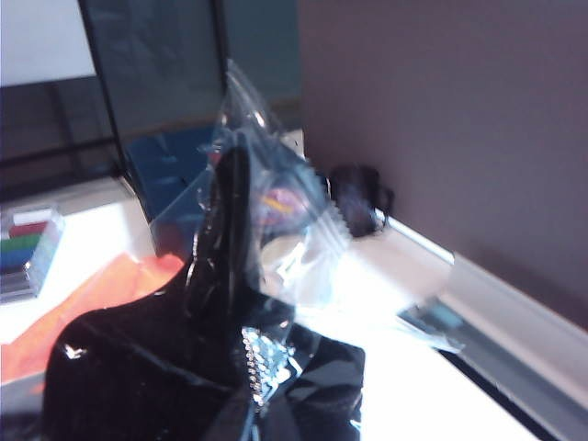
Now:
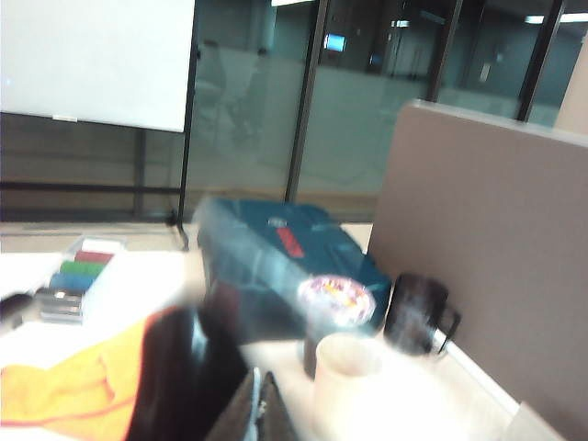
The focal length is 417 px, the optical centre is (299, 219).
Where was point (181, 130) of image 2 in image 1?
[93, 73]
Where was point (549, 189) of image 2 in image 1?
[446, 49]
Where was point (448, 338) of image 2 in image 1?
[387, 214]
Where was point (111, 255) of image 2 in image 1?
[45, 223]
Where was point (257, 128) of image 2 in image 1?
[176, 51]
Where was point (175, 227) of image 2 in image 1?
[122, 177]
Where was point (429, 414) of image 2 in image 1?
[378, 285]
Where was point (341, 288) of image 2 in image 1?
[275, 197]
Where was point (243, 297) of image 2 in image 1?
[185, 229]
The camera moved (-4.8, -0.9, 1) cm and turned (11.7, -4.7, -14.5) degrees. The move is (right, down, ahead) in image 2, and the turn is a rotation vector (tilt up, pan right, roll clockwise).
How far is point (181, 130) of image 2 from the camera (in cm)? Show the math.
Match in image 1: (93, 73)
Lens distortion: small
Corrected for the turn = (93, 73) rotated by (-11.7, 4.7, 14.5) degrees = (173, 128)
Disparity in x = 173 - 181 = -8 px, too small to triangulate
Depth: about 237.4 cm
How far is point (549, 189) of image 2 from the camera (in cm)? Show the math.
Match in image 1: (446, 49)
Lens distortion: small
Corrected for the turn = (446, 49) rotated by (-11.7, 4.7, 14.5) degrees = (504, 182)
Disparity in x = 504 - 549 = -45 px
Pixels from centre = 504 - 299 = 205 px
Depth = (focal length * move right - pixels from centre * move ahead) / disparity = (417 * (-4.8) - 205 * 1) / (-45) = (-2001.6 - 205) / (-45) = -2206.6 / (-45) = 49.0 cm
